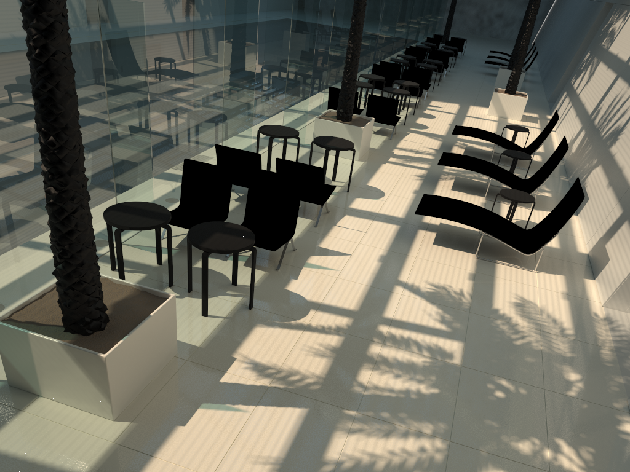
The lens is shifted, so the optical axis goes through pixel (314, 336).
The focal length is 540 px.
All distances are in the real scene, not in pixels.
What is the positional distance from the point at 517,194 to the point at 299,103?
188 inches

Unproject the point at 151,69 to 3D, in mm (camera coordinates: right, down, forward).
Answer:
(-1928, -3138, 6308)

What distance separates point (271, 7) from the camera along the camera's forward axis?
29.5 ft

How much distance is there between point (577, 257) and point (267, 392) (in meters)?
5.77

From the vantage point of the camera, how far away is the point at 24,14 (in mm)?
2966

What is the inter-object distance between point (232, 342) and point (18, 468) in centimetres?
216

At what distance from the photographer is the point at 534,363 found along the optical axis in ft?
18.5

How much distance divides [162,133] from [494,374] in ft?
16.6

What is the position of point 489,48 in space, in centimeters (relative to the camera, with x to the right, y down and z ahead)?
(1091, -1796, 3355)

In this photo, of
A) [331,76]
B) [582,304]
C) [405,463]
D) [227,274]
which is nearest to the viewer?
[405,463]

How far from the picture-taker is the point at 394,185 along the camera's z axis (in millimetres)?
9800

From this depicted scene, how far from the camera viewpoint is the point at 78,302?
395 cm

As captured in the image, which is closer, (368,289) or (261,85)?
(368,289)

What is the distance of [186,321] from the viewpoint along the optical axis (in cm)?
549

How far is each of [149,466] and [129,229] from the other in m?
2.58

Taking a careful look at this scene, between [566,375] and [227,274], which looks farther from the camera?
[227,274]

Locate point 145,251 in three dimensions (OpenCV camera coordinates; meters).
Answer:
(-2.09, -1.04, 6.60)

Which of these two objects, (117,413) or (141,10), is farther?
(141,10)

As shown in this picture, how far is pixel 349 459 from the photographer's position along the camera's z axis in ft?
13.9

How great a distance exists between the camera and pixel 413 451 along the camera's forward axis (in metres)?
4.38

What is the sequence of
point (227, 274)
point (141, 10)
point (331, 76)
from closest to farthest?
point (141, 10) → point (227, 274) → point (331, 76)

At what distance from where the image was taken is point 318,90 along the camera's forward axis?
500 inches

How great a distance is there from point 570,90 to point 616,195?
1013cm
